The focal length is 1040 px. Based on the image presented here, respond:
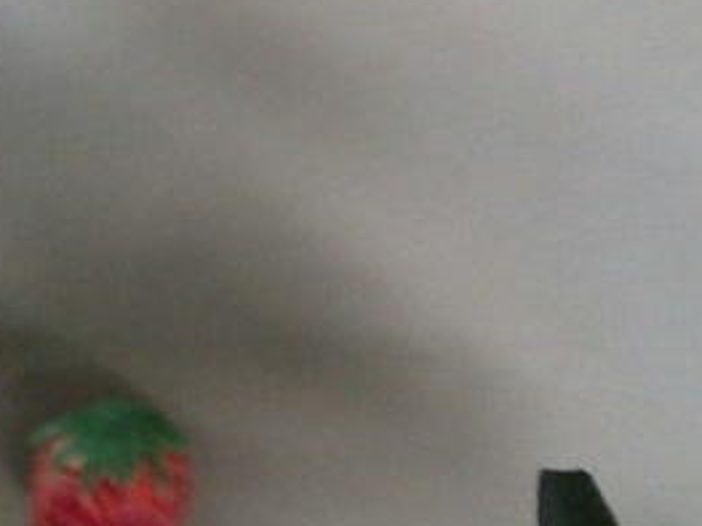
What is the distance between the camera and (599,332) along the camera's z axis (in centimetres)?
21.7

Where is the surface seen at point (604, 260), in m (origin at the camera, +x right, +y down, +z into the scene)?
(0.052, -0.001, 0.215)

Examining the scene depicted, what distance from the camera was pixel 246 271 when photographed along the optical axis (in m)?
0.22

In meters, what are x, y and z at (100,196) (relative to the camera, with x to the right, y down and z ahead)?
(-0.054, -0.015, 0.222)

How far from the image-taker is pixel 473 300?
0.22 metres

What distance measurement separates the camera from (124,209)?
222 mm

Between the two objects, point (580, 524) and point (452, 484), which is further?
point (452, 484)

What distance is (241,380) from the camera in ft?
0.73

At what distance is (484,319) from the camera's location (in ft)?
0.72

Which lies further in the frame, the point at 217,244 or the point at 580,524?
the point at 217,244

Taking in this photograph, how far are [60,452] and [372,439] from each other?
0.06 metres

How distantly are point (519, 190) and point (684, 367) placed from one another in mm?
48

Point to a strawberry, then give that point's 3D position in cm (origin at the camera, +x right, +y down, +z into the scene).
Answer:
(110, 489), at (-4.8, 4.4, 21.1)

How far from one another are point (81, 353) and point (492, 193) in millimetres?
94

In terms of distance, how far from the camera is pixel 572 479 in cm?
15.0

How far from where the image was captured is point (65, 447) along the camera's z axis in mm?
215

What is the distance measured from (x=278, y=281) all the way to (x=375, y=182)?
0.03 metres
